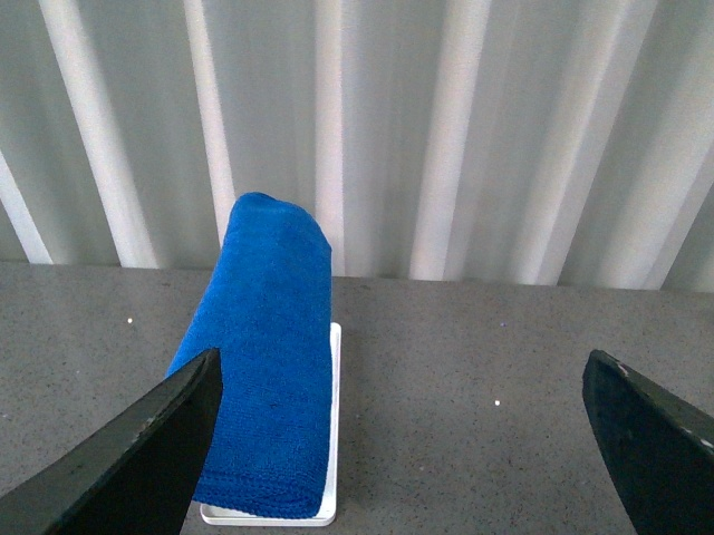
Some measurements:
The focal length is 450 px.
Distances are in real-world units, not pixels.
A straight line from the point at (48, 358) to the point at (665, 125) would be 803 millimeters long.
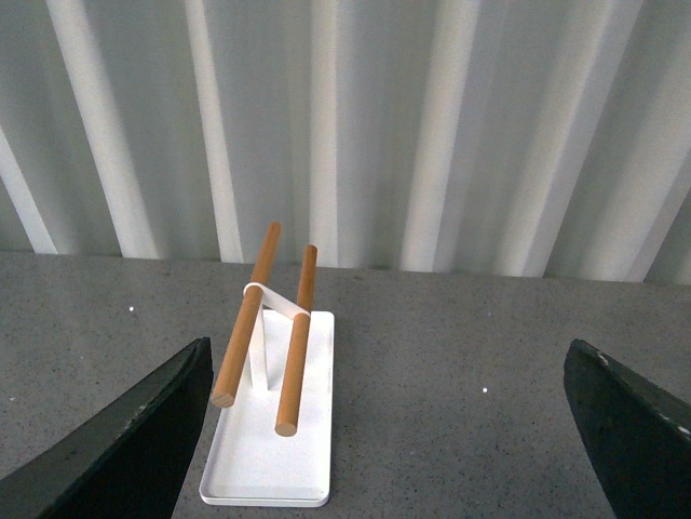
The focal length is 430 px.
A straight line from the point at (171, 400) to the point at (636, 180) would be 700 millimeters long.
